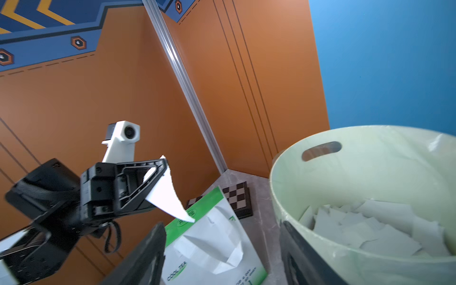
Prompt: What is the lateral distance, with direction, from the gripper tips to the bin at (x=390, y=163)?
Response: 32.5 cm to the right

Prompt: distance camera the bin at (x=390, y=163)
Response: about 31.2 cm

